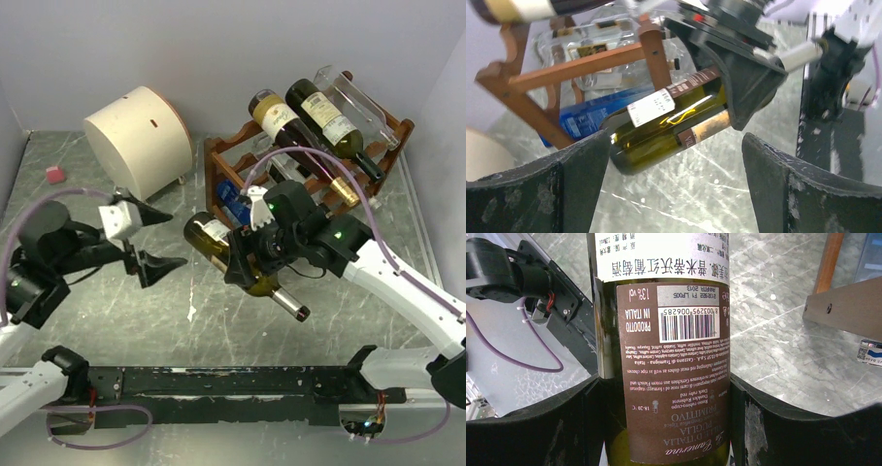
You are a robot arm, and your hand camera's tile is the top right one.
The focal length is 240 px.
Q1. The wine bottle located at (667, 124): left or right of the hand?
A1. left

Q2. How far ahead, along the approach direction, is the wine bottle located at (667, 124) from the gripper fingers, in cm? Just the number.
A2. 5.8

